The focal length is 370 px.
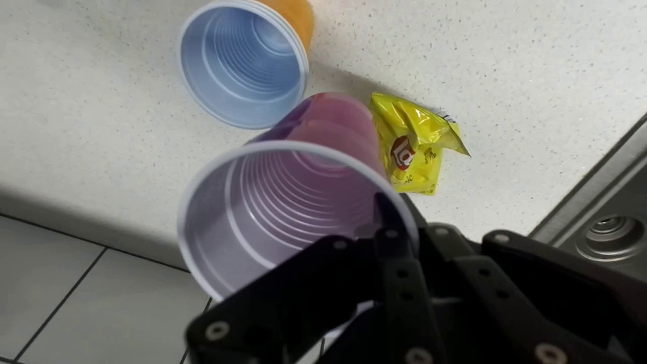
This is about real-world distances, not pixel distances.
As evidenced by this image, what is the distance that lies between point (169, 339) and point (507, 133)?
553 mm

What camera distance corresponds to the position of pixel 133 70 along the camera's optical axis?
0.419m

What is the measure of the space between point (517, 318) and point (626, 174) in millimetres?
413

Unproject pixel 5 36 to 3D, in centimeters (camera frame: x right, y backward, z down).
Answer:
(-36.5, -42.2, -16.6)

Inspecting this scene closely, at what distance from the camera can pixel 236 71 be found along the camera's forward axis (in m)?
0.305

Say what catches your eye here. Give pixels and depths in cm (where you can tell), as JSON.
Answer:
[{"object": "yellow chip bag", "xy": [414, 141], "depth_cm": 33.1}, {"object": "purple cup", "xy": [323, 121]}]

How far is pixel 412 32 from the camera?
0.342 meters

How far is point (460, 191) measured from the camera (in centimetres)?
44.0

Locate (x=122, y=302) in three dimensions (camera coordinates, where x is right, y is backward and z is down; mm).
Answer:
(-326, -592, 192)

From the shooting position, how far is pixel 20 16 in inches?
15.89

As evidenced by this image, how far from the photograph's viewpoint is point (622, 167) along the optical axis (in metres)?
0.382

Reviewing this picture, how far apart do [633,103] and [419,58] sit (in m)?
0.201

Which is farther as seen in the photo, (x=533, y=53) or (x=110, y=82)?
(x=110, y=82)

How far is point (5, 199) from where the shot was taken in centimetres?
61.9

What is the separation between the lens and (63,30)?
404 mm

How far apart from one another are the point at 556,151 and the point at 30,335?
28.45 inches

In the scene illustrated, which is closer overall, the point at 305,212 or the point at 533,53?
the point at 305,212

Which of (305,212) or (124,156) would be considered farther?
(124,156)
